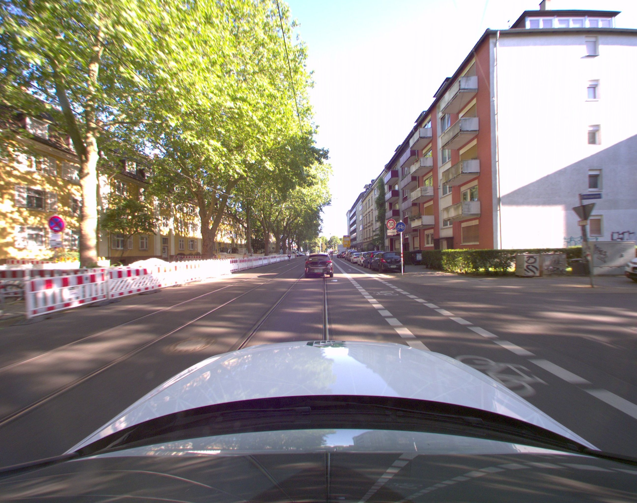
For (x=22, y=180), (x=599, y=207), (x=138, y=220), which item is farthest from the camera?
(x=138, y=220)

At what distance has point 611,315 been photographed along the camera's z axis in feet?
17.4

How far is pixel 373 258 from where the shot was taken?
59.9ft

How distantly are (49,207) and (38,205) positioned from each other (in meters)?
0.58

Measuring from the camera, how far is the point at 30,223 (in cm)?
1798

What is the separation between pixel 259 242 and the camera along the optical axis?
71364mm

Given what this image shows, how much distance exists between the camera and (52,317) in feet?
19.8

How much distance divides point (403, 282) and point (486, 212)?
900 centimetres

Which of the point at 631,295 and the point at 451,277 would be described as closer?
the point at 631,295

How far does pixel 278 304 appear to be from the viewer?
7.04 m

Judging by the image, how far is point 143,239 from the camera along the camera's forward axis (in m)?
29.0

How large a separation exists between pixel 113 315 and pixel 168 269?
540 cm

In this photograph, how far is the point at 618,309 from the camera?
584 centimetres

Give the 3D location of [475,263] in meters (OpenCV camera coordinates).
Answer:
(7.73, 0.69, 12.08)

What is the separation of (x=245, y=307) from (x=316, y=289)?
11.6 feet

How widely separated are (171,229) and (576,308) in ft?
132

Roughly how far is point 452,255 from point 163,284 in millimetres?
15202

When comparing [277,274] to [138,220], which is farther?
[138,220]

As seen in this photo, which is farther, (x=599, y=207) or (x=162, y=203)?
(x=162, y=203)

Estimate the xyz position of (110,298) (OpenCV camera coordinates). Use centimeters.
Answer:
(-704, 159, 791)

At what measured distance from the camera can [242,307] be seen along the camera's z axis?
6.56m

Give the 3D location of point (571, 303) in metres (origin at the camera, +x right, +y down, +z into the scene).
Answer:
(6.75, 1.44, 6.48)

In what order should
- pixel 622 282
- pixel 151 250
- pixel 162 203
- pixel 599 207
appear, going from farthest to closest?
pixel 162 203, pixel 151 250, pixel 599 207, pixel 622 282
